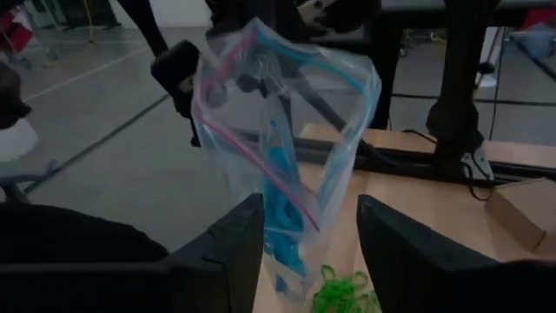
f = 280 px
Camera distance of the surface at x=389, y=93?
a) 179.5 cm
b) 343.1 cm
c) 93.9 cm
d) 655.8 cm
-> c) 93.9 cm
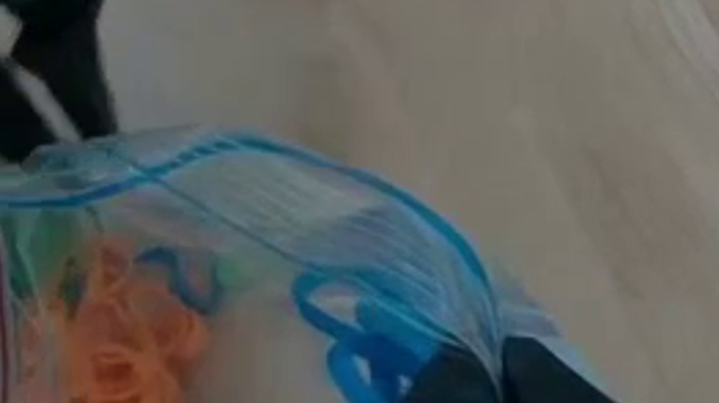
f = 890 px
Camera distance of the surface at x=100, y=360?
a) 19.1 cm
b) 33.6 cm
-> b) 33.6 cm
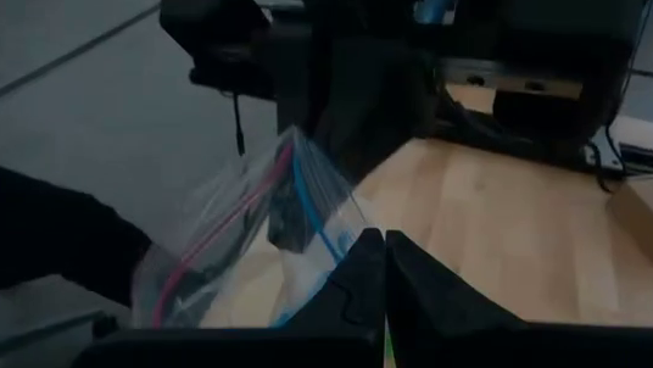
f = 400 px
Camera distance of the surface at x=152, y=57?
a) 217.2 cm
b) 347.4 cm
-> a) 217.2 cm
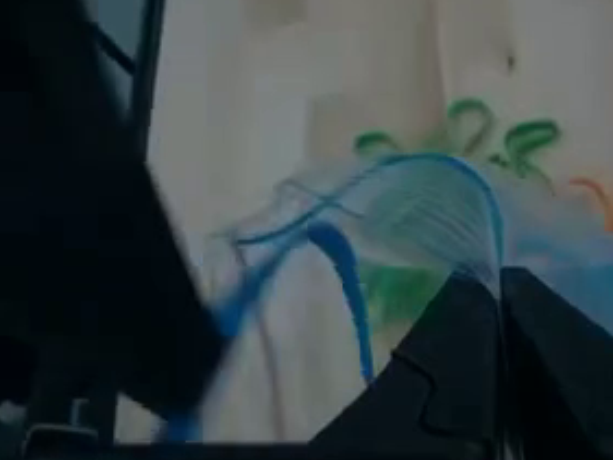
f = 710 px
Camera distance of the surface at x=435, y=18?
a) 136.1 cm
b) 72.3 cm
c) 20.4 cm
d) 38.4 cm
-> d) 38.4 cm
